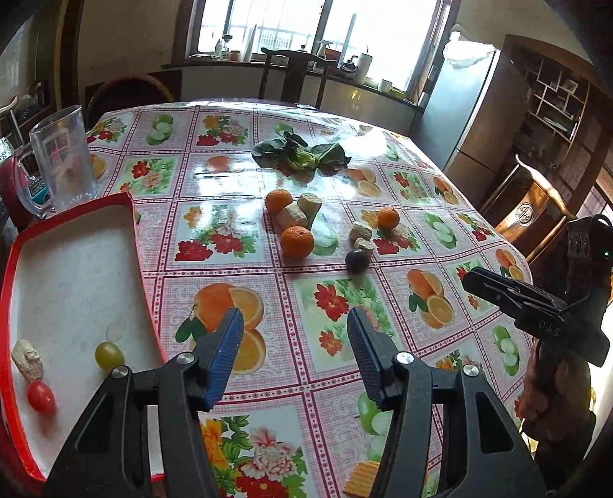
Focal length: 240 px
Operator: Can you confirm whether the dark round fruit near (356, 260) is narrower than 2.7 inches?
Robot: Yes
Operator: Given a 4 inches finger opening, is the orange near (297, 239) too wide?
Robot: No
